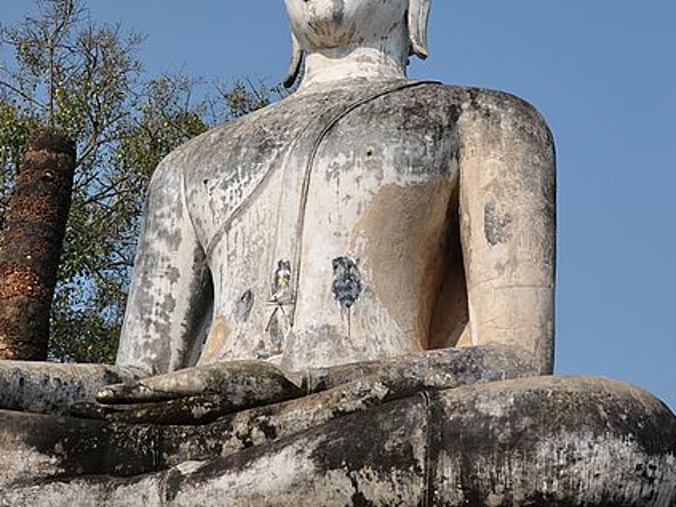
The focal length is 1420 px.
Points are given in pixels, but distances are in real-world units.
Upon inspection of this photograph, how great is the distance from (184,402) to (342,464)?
32.0 inches

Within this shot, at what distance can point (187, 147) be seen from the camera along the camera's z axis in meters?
7.10

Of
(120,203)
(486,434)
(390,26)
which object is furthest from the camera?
(120,203)

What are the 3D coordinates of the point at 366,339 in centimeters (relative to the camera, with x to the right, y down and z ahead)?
(12, 36, 594)

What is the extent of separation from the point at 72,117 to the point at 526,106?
32.4 ft

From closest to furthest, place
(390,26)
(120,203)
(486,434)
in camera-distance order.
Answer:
(486,434)
(390,26)
(120,203)

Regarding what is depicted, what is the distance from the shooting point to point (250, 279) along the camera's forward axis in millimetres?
6384

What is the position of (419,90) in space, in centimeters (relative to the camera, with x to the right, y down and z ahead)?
(38, -75, 652)

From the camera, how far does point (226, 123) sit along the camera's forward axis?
7122 mm

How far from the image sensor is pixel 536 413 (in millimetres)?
4502

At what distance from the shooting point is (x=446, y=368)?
5.33m

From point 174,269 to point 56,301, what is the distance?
331 inches

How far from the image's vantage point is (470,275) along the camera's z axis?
6033mm

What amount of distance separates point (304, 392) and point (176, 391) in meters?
0.47

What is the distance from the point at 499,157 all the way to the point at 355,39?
133cm

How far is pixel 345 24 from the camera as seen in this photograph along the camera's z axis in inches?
278

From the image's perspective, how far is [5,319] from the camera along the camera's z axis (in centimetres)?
1072

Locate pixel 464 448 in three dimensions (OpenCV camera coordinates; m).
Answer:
(0.40, 0.62, 4.52)

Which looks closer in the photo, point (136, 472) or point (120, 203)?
point (136, 472)

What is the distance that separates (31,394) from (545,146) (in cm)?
247

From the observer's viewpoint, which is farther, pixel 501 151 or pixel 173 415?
pixel 501 151

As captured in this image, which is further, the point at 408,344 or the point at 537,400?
the point at 408,344

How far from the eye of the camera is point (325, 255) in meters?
6.17
